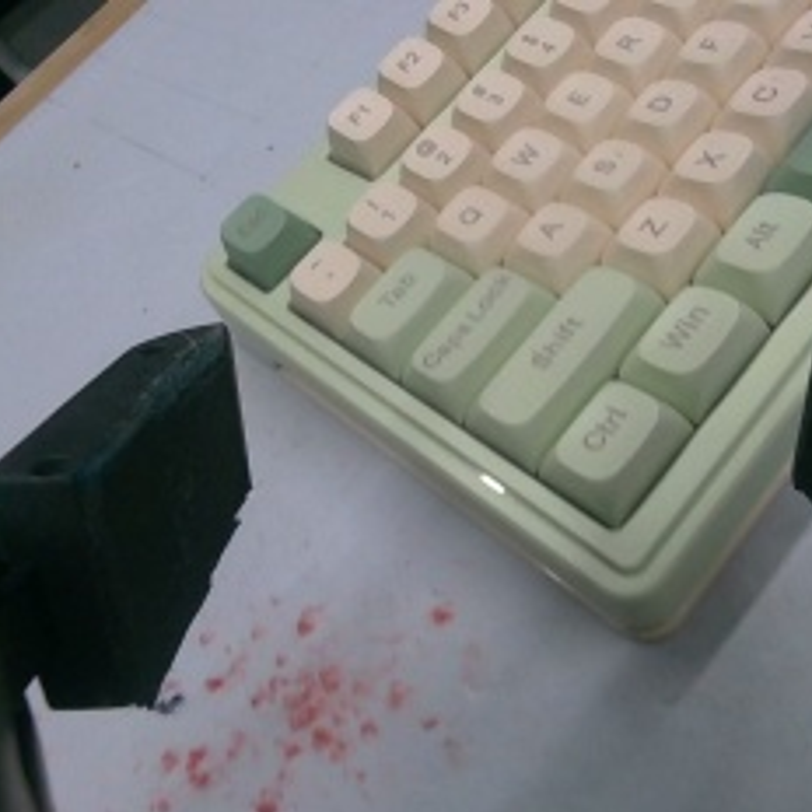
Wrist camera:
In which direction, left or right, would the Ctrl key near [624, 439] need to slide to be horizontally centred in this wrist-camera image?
Left.
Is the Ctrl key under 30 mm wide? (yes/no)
Yes.
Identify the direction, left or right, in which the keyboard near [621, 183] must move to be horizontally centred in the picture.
Left.
